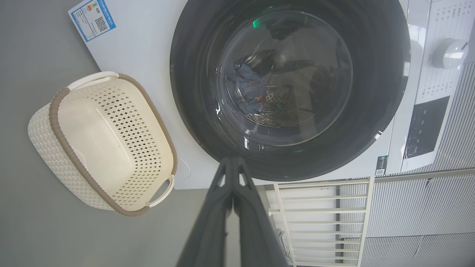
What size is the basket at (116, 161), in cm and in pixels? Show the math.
True size ≈ 28.2 cm
Opposite edges: (68, 86), (147, 209)
Size in the image = √((147 - 68)² + (209 - 86)²) = 146 px
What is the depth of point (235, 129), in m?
0.459
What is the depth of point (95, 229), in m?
0.387
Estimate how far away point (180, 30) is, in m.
0.342
